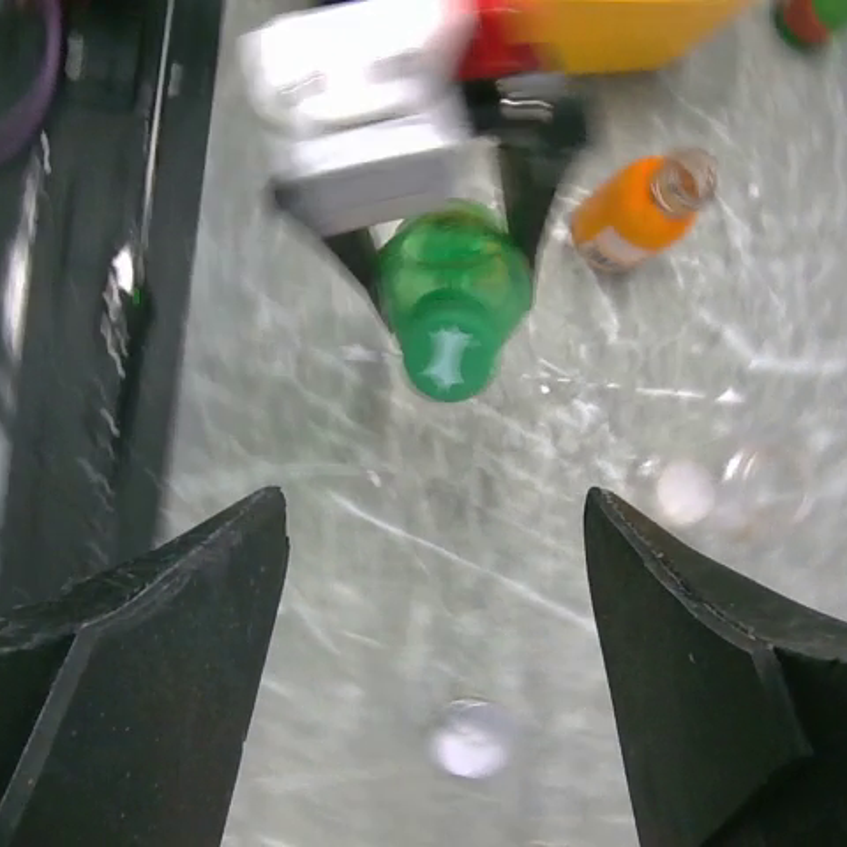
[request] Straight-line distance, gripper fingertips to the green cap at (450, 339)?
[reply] 2.8 inches.
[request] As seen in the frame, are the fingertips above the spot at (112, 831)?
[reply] Yes.
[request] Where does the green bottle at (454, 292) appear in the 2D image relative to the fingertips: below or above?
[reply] Above.
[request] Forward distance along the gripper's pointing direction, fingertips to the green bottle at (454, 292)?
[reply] 3.7 inches.
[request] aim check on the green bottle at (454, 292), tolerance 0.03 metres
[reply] Yes.
